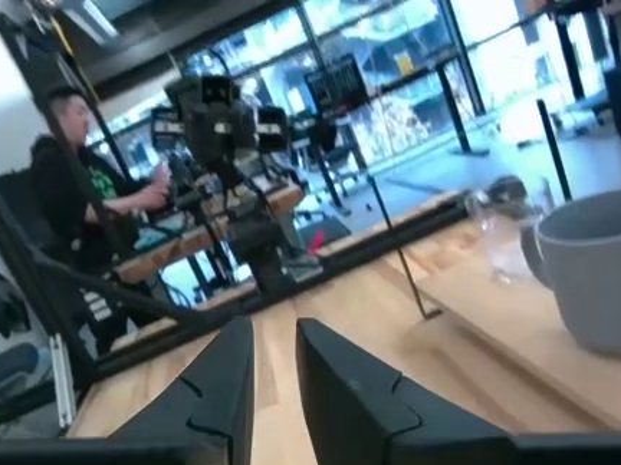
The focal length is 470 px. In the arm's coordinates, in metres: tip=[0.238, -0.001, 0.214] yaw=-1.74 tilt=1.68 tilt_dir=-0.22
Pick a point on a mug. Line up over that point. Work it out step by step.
Mug: at (605, 249)
Spot straight below the gripper: below the image
Gap right in the image ≈ 0.178 m
Gap up in the image ≈ 0.162 m
Image right, in the arm's axes = (cos(yaw), sin(yaw)) = (cos(-1.74), sin(-1.74)) = (-0.168, -0.986)
Image up, in the arm's axes = (-sin(yaw), cos(yaw)) = (0.986, -0.168)
Move = gap right · image right + gap up · image up = 0.178 · (-0.168, -0.986) + 0.162 · (0.986, -0.168) = (0.130, -0.203) m
Goal = tip + move = (0.238, -0.001) + (0.130, -0.203) = (0.368, -0.204) m
Length of the move = √(0.130² + (-0.203)²) = 0.241 m
Lined up to begin with (within 0.02 m)? 0.241 ≥ 0.02, so no
